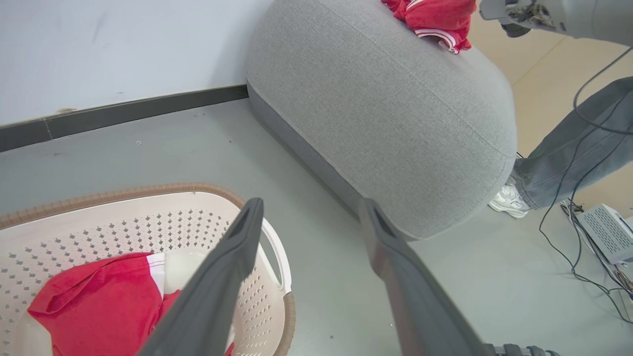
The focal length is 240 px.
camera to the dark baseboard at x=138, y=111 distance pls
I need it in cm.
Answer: 49 cm
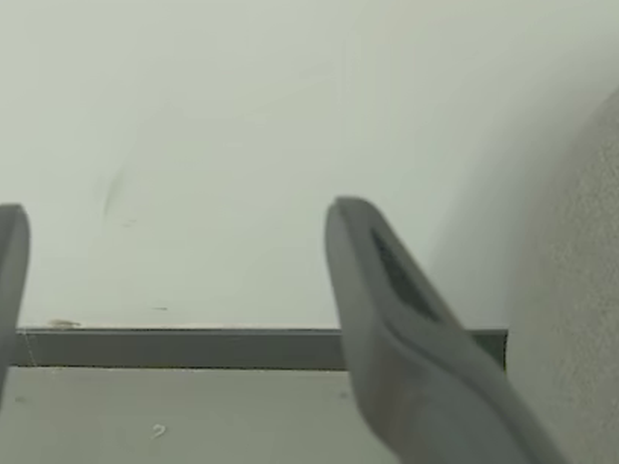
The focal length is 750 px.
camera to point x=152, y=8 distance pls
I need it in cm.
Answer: 42 cm
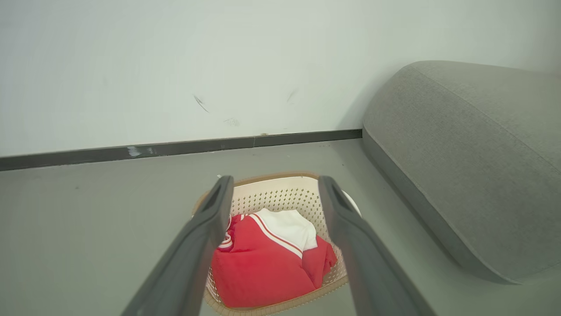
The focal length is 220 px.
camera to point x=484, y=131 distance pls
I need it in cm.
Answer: 41 cm
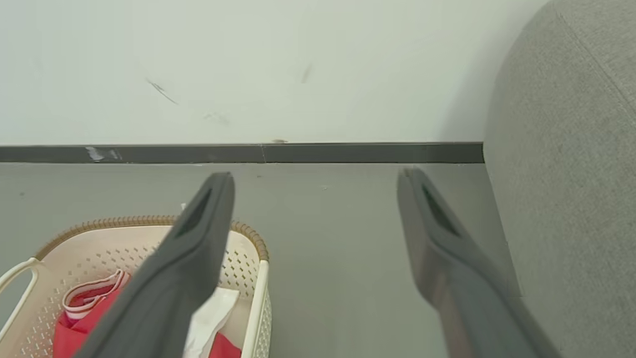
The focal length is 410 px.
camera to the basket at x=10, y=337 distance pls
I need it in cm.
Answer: 42 cm
